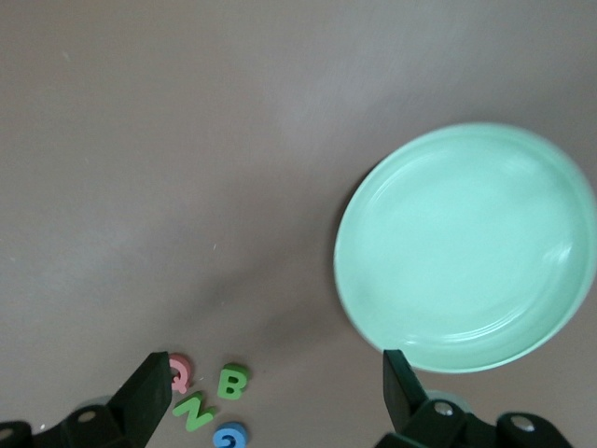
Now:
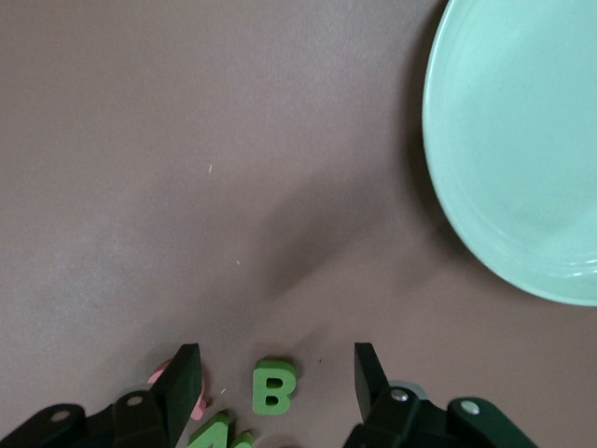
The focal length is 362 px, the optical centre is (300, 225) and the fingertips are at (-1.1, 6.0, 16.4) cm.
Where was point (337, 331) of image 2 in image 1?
[277, 356]
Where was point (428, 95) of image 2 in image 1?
[340, 236]
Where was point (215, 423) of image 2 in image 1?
[192, 397]
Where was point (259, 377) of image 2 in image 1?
[224, 374]
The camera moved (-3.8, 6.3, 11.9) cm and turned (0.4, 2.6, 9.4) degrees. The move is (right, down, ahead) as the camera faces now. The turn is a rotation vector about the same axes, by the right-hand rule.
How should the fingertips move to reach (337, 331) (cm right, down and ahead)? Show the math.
Same point in image 1: (277, 356)
Lens distortion: small
Corrected for the turn = (277, 356) rotated by (-0.4, -2.6, -9.4) degrees = (283, 363)
Disparity in x = 283 − 337 = -54 px
Pixels from centre = 283 − 300 = -17 px
Depth = (focal length × move right − pixels from centre × move ahead) ÷ disparity = (362 × (-3.8) − (-17) × 11.9) ÷ (-54) = (-1375.6 − (-202.3)) ÷ (-54) = -1173.3 ÷ (-54) = 21.7 cm
Right of the camera = (x − centre x) × depth ÷ focal length = (337 − 300) × 21.7 ÷ 362 = 2.2 cm
Down from the camera = (y − centre y) × depth ÷ focal length = (331 − 225) × 21.7 ÷ 362 = 6.4 cm
Offset = (right, down, depth) − fingertips = (2.2, 6.4, 21.7) − (-1.1, 6.0, 16.4) = (3.3, 0.4, 5.3) cm
Between the fingers? no
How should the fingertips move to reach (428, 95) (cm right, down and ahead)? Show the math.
Same point in image 1: (340, 236)
Lens distortion: small
Corrected for the turn = (340, 236) rotated by (-0.4, -2.6, -9.4) degrees = (325, 233)
Disparity in y = 233 − 95 = 138 px
Pixels from centre = 233 − 225 = 8 px
Depth = (focal length × move down − pixels from centre × move ahead) ÷ disparity = (362 × 6.3 − 8 × 11.9) ÷ 138 = (2280.6 − 95.2) ÷ 138 = 2185.4 ÷ 138 = 15.8 cm
Right of the camera = (x − centre x) × depth ÷ focal length = (428 − 300) × 15.8 ÷ 362 = 5.6 cm
Down from the camera = (y − centre y) × depth ÷ focal length = (95 − 225) × 15.8 ÷ 362 = -5.7 cm
Offset = (right, down, depth) − fingertips = (5.6, -5.7, 15.8) − (-1.1, 6.0, 16.4) = (6.7, -11.7, -0.6) cm
Between the fingers? no
